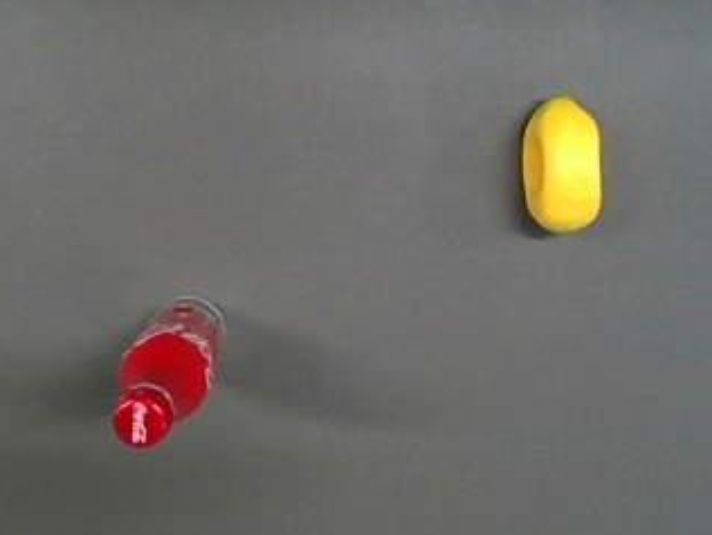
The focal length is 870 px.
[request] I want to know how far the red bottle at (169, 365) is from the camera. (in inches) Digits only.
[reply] 18.5
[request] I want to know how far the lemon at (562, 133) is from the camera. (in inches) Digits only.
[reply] 21.2
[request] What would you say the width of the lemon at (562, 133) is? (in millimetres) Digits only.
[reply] 50
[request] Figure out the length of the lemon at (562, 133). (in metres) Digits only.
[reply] 0.086
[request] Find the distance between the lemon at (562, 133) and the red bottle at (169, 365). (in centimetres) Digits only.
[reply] 28.0
